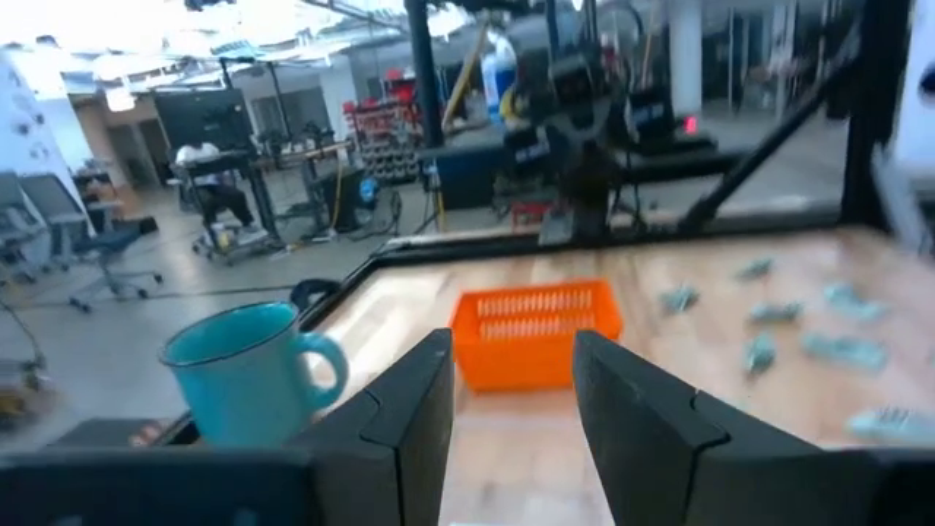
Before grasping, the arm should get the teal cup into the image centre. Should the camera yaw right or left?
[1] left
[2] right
1
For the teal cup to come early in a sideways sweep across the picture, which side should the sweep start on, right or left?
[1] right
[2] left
2
